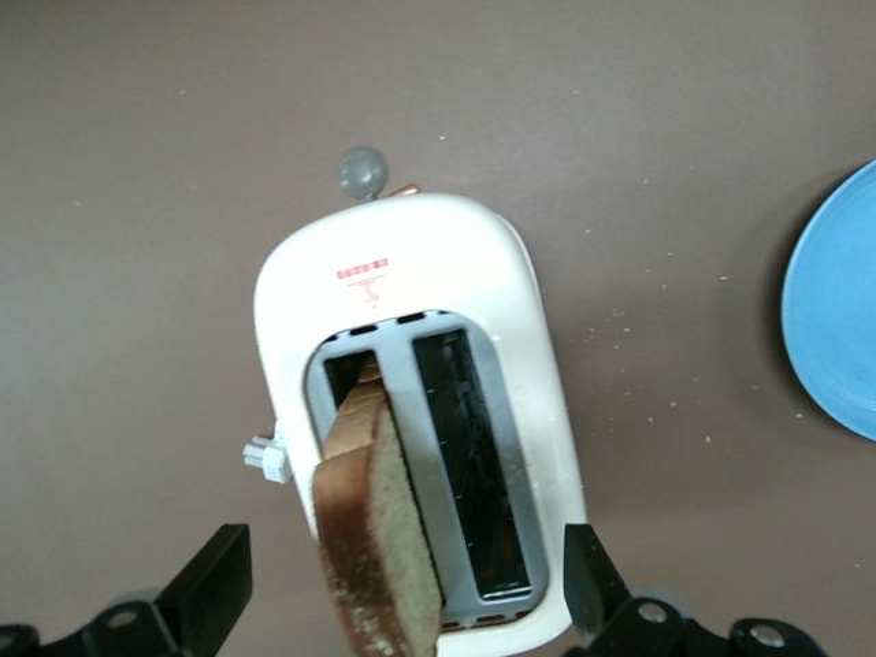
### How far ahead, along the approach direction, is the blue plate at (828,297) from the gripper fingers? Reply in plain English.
For the fingertips to be even with the blue plate at (828,297), the arm must advance 189 millimetres.

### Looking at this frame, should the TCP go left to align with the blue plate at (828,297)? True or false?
False.

